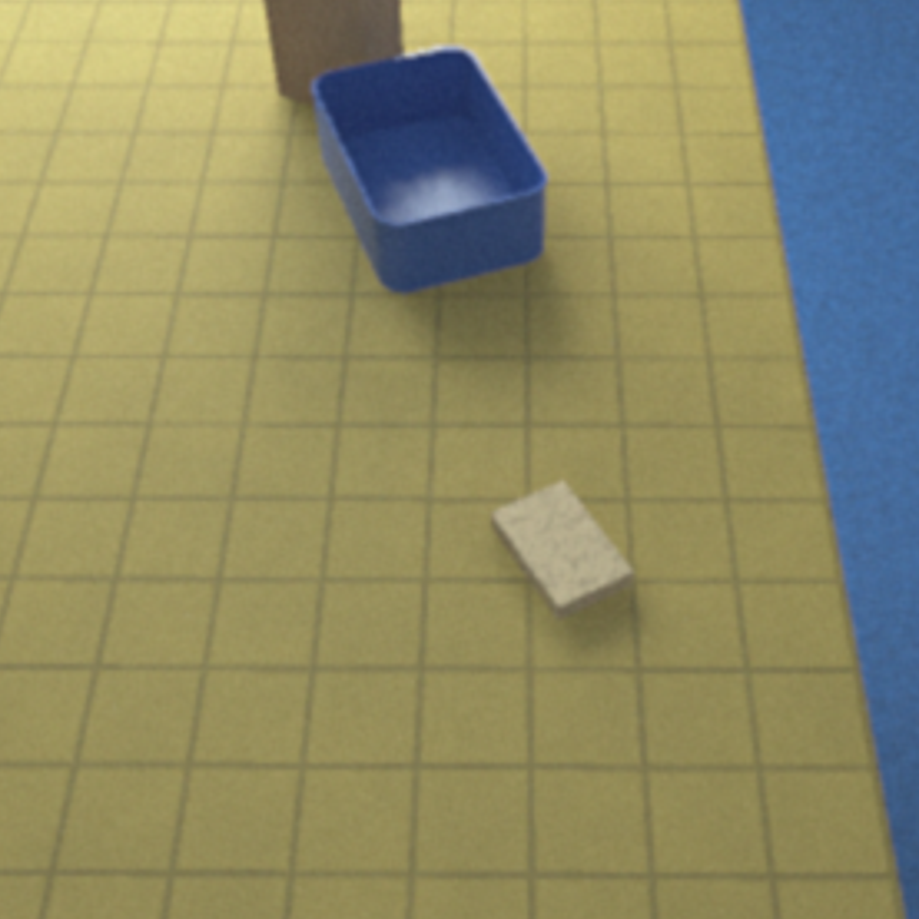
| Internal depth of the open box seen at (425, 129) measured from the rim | 0.056 meters |
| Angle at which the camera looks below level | 49 degrees |
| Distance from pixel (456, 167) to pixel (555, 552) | 0.359 meters |
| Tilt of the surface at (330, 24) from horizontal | 90 degrees |
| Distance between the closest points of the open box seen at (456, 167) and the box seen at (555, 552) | 0.195 meters |
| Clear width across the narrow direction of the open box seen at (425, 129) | 0.115 meters |
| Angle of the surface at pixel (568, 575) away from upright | 90 degrees |
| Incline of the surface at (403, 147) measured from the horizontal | 0 degrees |
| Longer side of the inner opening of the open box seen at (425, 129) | 0.170 meters |
